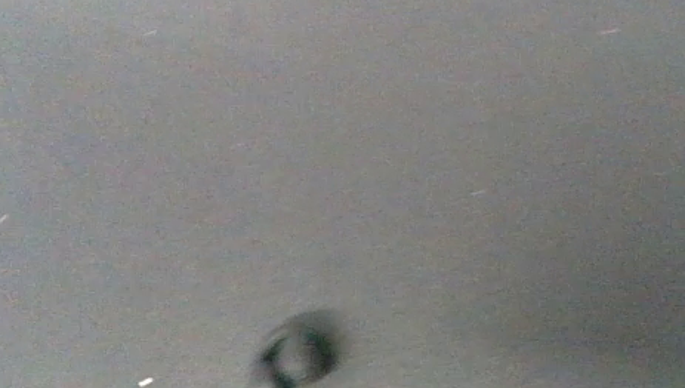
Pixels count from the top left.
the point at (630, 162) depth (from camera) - 0.180 m
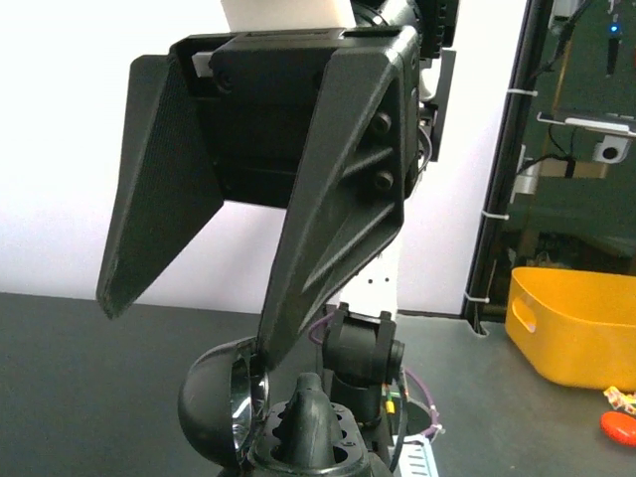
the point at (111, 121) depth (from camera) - 0.726 m
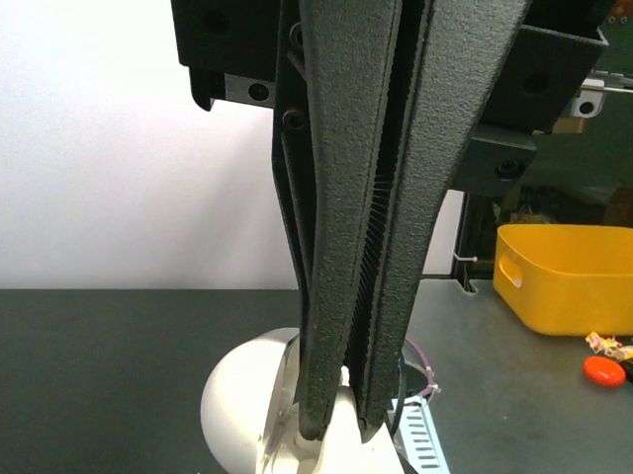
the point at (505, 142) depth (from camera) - 0.114 m
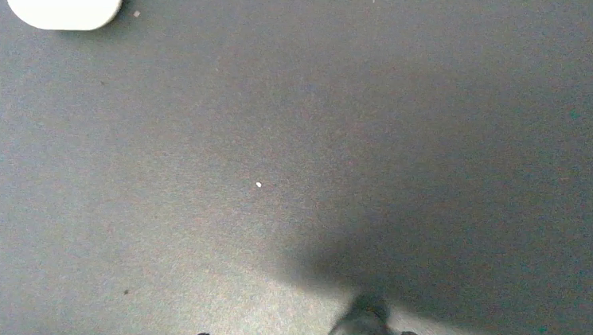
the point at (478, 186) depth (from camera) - 0.123 m
